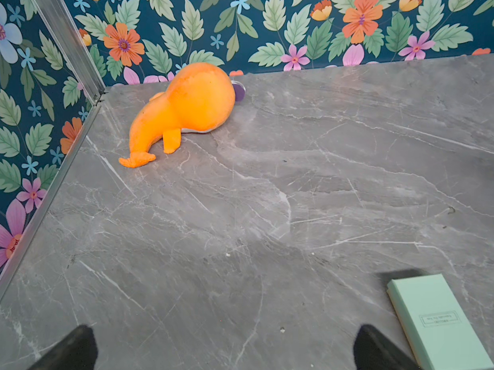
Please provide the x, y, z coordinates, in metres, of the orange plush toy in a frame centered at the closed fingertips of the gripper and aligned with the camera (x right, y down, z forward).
(-0.059, -0.168, 0.338)

